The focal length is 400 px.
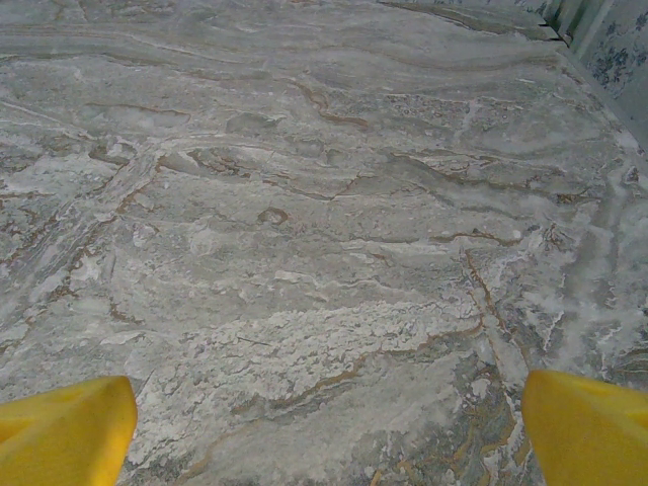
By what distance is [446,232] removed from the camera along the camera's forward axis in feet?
0.66

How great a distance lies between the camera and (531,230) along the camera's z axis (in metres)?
0.20

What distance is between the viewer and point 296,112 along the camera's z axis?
0.25 meters

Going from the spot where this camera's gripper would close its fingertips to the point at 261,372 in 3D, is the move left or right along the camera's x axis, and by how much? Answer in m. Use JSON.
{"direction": "left", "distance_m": 0.026}

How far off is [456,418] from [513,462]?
2.3 centimetres

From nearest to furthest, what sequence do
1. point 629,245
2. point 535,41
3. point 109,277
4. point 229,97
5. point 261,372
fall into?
1. point 261,372
2. point 109,277
3. point 629,245
4. point 229,97
5. point 535,41

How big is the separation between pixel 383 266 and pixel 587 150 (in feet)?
0.55

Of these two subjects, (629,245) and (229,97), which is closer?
(629,245)

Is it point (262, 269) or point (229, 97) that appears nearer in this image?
point (262, 269)

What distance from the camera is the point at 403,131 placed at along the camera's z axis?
0.816 feet

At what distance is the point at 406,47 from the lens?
0.32 m

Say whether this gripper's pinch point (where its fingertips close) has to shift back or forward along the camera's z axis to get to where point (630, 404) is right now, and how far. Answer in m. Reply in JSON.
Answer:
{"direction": "back", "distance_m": 0.021}

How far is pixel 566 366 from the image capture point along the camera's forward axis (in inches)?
6.31

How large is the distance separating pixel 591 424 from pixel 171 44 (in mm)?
338

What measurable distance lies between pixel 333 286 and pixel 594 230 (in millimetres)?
144

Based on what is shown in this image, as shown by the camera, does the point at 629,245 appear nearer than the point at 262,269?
No

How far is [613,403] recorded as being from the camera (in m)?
0.07

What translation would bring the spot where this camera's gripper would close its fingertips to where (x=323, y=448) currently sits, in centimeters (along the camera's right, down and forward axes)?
(-0.2, 3.6, 4.4)

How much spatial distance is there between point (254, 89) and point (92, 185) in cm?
12.2

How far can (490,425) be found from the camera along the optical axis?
0.475 feet

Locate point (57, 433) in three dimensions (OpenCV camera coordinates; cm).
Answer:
(-4.7, 3.3, 6.8)

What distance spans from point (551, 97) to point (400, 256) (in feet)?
0.63

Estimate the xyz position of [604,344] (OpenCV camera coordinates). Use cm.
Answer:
(11.9, 4.3, 16.7)

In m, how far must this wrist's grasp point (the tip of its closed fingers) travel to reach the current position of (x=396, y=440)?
0.06

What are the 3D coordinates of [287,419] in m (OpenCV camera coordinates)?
(-0.014, 0.064, 0.143)

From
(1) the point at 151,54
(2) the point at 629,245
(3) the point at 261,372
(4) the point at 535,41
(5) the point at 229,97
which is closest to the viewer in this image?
(3) the point at 261,372

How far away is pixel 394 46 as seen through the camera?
0.32m
